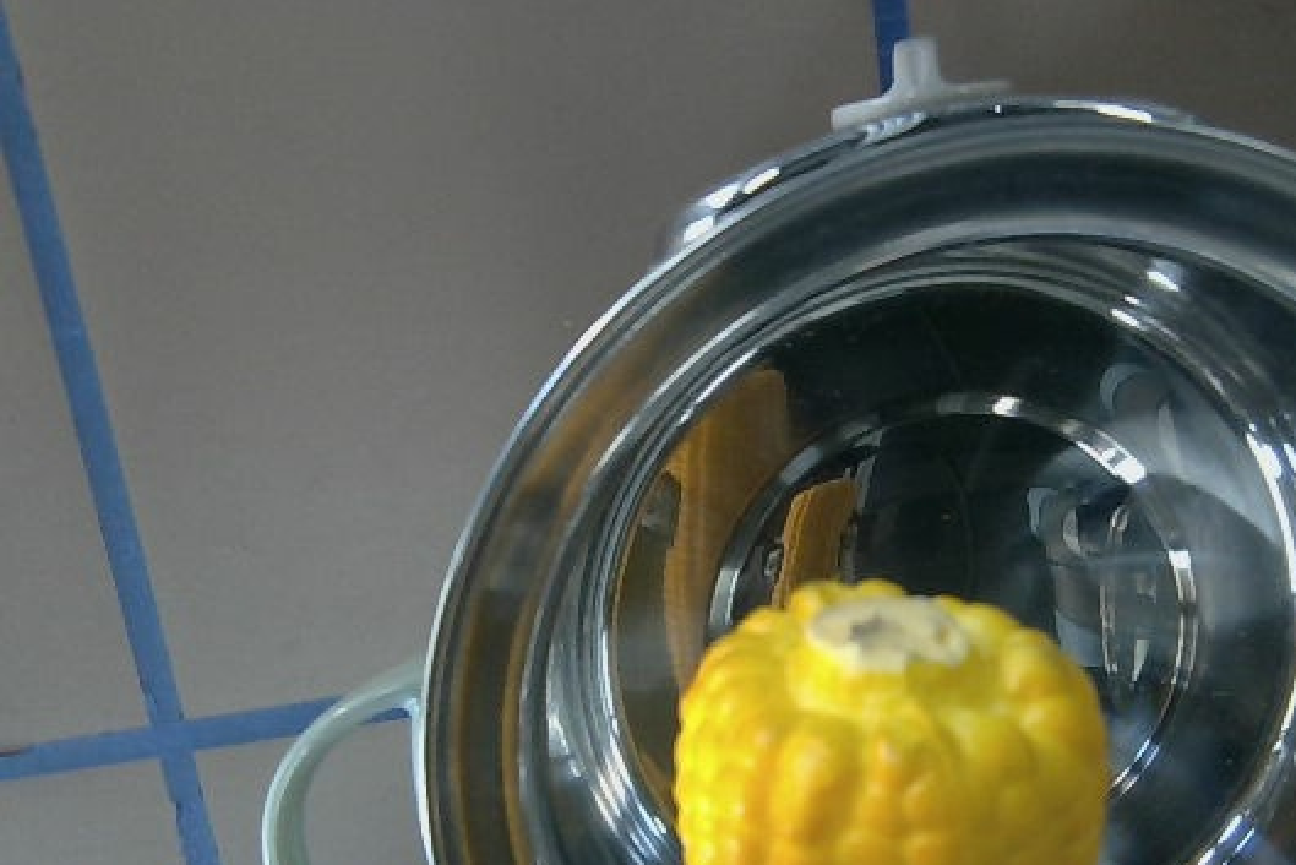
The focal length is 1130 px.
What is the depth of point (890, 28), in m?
0.316
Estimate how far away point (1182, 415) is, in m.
0.297
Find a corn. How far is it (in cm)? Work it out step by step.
Position in the image: (890, 753)
Edges: (684, 857), (1096, 857)
Span in pixels = 1096 - 684 = 412 px
Physical span ≈ 4.6 cm
Depth = focal length × physical span / span in pixels = 1130 × 4.6 / 412 = 12.6 cm
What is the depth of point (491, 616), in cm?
20.9
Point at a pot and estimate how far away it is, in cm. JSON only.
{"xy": [1096, 368], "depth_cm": 30.0}
